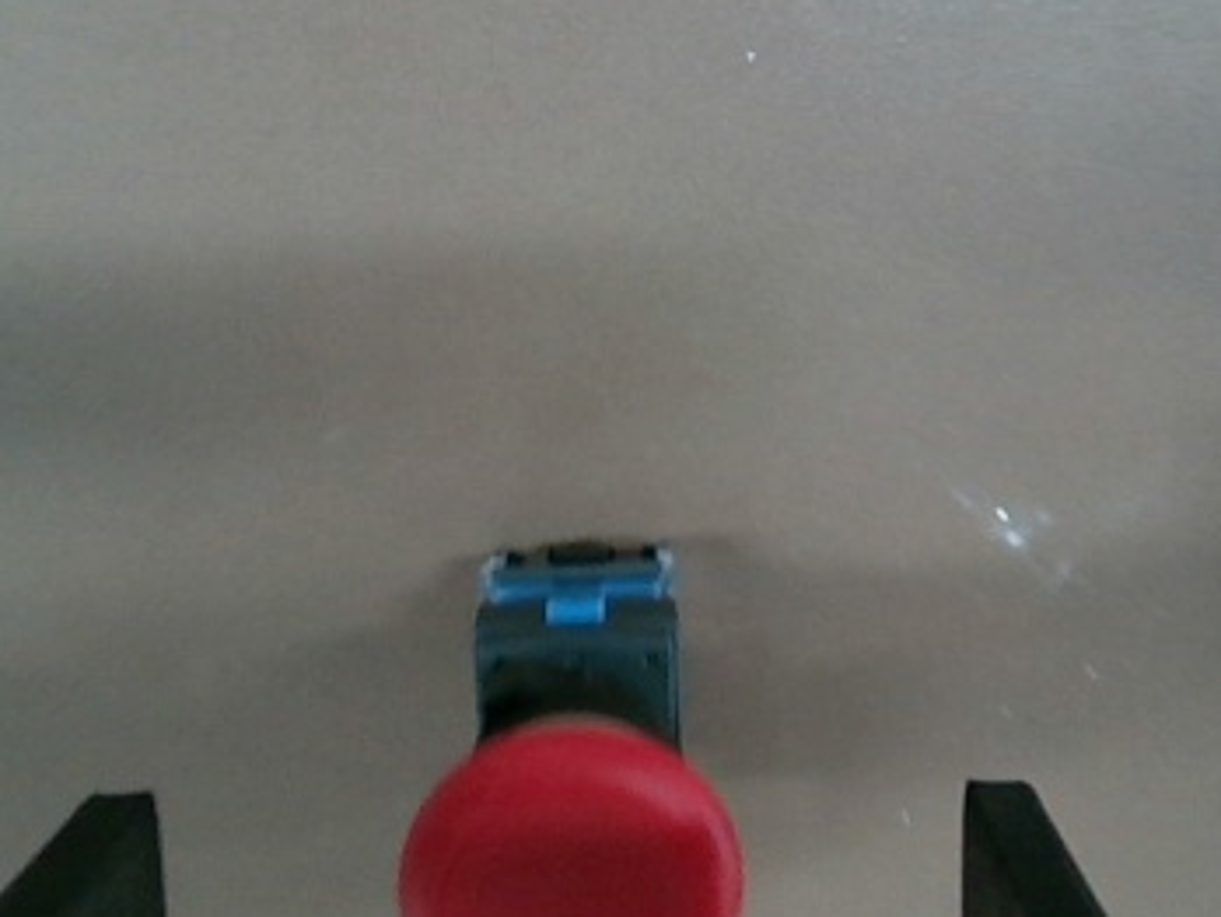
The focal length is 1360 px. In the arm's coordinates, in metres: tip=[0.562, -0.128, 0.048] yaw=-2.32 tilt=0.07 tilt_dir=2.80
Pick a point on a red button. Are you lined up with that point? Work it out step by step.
Red button: at (568, 880)
Going straight down, the gripper lands at: (569, 818)
Error right in the picture ~ 0.001 m
Error up in the picture ~ 0.001 m
Picture right, in the arm's axes = (cos(yaw), sin(yaw)) = (cos(-2.32), sin(-2.32)) = (-0.681, -0.732)
Picture up, in the arm's axes = (-sin(yaw), cos(yaw)) = (0.732, -0.681)
Move = error right * picture right + error up * picture up = 0.001 * (-0.681, -0.732) + 0.001 * (0.732, -0.681) = (0.000, -0.001) m
Goal = tip + move = (0.562, -0.128) + (0.000, -0.001) = (0.562, -0.129) m
Distance to move = sqrt(0.000**2 + (-0.001)**2) = 0.001 m
Lined up (within 0.02 m)? 0.001 < 0.02, so yes
